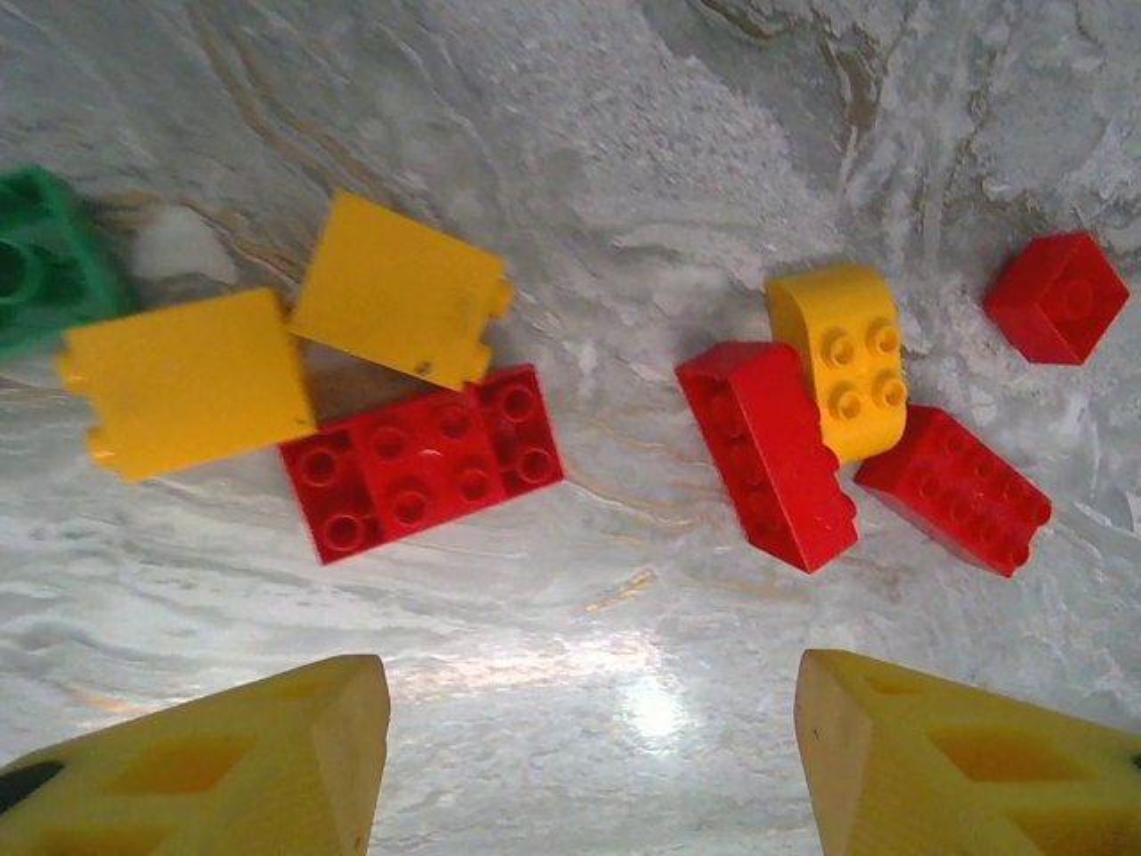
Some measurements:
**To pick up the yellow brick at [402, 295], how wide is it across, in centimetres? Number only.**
3.8

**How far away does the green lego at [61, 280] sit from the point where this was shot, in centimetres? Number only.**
14.3

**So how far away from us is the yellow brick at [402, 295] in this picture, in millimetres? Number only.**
151

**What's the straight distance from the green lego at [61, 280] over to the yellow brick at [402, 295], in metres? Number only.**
0.069

